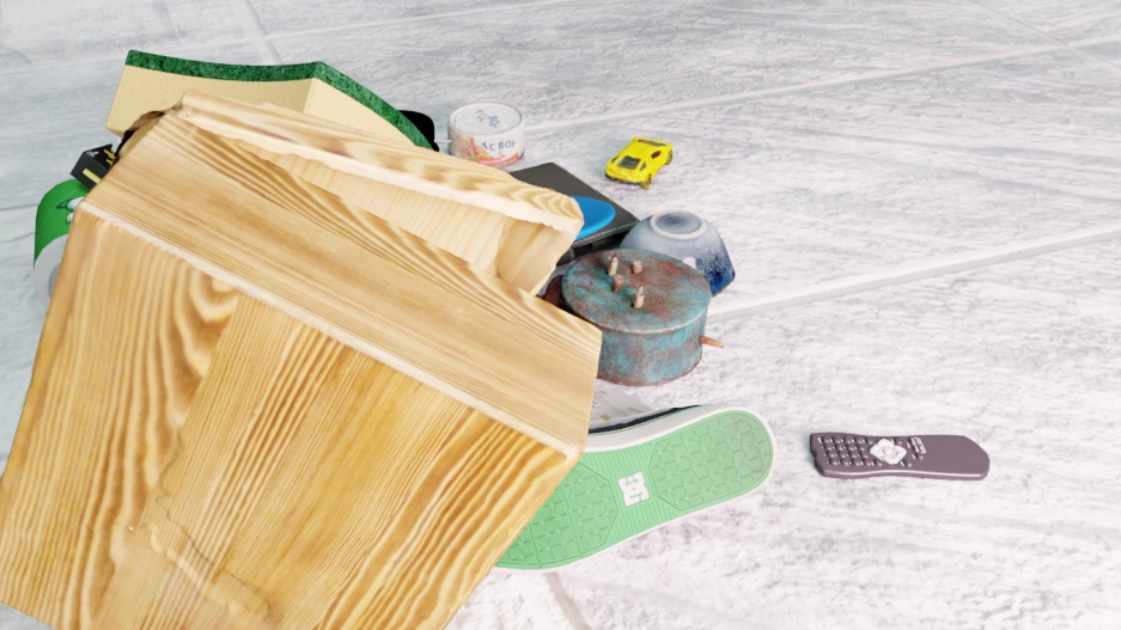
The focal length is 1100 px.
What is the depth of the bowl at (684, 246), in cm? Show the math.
Edge pixels: (635, 224), (735, 275)
True span ≈ 10.0 cm
Span in pixels = √((735 − 635)² + (275 − 224)²) = 112 px
Depth = focal length × true span / span in pixels = 1100 × 10.0 / 112 = 98.2 cm
